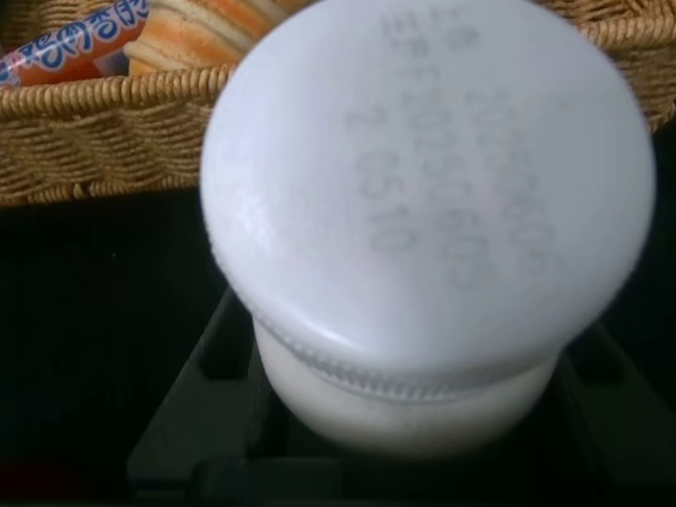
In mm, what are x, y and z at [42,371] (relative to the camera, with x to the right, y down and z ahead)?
(-120, 48, 190)

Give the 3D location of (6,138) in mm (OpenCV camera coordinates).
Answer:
(-125, -43, 177)

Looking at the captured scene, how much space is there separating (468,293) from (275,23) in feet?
0.541

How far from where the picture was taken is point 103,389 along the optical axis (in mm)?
184

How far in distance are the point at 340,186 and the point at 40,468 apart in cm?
18.6

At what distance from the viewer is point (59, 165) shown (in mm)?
197

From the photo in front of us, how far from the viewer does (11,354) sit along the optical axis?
195 millimetres

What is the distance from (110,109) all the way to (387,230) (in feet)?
0.461

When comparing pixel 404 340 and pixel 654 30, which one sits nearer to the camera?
pixel 404 340

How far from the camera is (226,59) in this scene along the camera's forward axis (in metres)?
0.178

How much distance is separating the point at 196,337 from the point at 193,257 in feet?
0.116

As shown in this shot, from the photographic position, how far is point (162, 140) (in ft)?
0.590

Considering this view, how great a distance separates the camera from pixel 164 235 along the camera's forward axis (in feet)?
0.674

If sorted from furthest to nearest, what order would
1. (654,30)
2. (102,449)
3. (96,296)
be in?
(96,296) → (102,449) → (654,30)

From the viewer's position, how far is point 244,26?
0.581 feet

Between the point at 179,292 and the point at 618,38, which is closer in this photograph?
the point at 618,38

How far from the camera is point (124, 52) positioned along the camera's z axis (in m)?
0.202

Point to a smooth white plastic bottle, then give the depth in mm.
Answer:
[426,211], 58 mm
